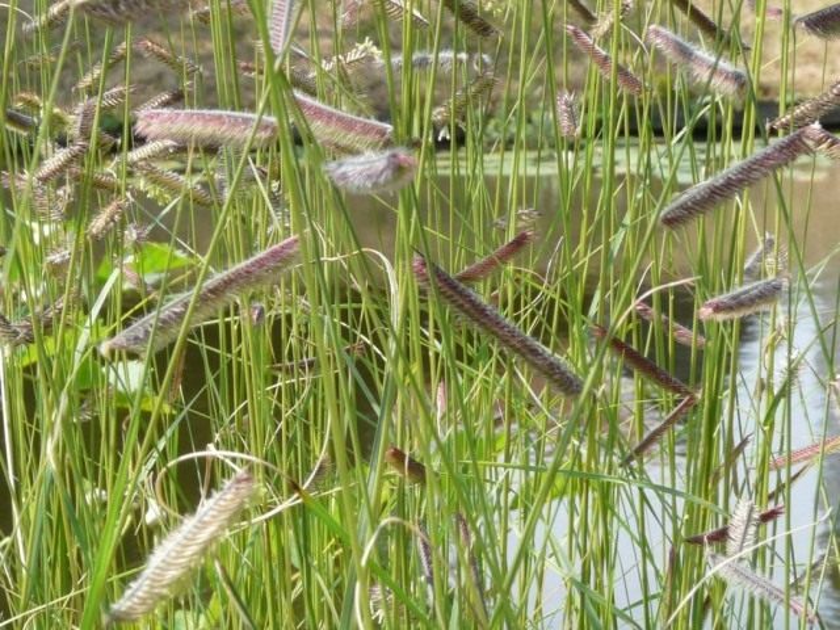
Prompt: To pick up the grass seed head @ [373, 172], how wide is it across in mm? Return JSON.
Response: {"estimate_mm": 7}

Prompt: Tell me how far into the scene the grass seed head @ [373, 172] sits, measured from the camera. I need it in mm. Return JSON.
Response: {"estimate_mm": 348}

